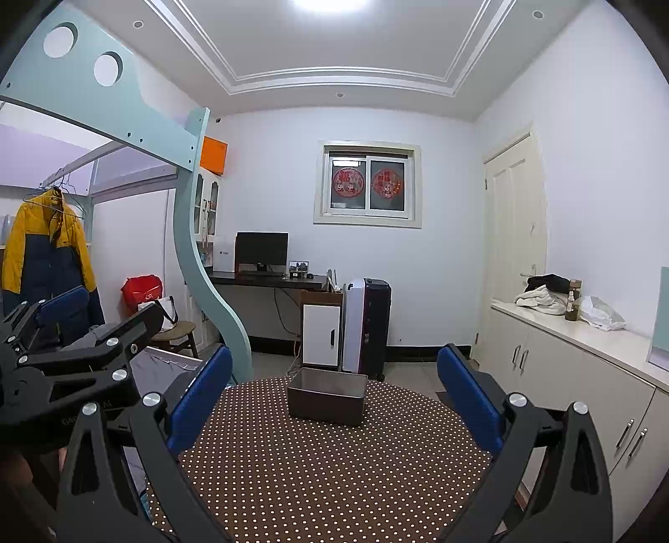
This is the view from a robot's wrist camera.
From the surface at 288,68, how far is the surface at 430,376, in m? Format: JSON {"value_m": 3.00}
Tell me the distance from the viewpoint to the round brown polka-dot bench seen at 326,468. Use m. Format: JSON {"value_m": 0.30}
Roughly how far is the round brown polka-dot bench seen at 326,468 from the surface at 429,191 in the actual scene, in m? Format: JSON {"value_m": 2.46}
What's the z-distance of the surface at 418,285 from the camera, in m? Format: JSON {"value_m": 2.37}
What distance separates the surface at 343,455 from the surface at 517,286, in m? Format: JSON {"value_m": 1.93}
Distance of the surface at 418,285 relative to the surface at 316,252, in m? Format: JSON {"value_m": 1.01}
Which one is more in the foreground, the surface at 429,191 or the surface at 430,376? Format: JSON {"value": "surface at 430,376"}
